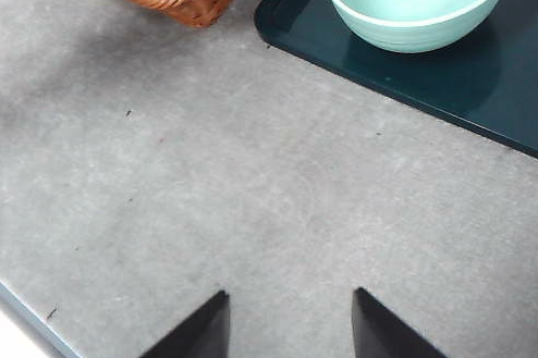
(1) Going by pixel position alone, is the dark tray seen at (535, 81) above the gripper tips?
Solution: Yes.
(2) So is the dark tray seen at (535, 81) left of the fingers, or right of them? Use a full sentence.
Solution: Horizontally, the dark tray seen at (535, 81) is offset from the gripper to the right.
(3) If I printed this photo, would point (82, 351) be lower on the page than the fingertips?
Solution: Yes.
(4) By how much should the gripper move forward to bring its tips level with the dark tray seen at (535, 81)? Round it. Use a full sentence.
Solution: The remaining forward travel before the fingers are even with the dark tray seen at (535, 81) is 0.21 m.
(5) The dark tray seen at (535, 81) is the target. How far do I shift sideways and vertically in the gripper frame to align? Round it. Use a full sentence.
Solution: To center the dark tray seen at (535, 81) on the tool axis, the gripper moves 0.15 m to the right and 0.02 m up.
